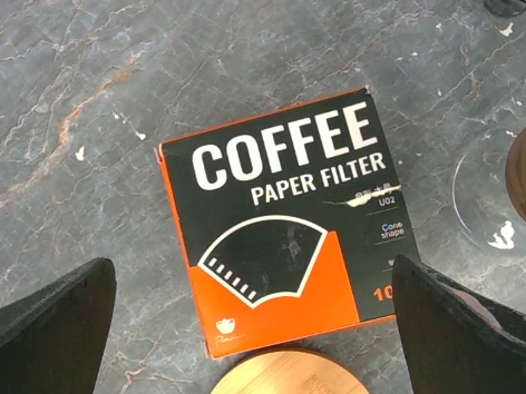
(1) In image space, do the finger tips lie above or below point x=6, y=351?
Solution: above
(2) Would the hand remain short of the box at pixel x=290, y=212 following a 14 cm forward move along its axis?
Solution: no
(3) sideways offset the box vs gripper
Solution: right 2.2 cm
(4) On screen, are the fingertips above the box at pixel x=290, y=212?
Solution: no
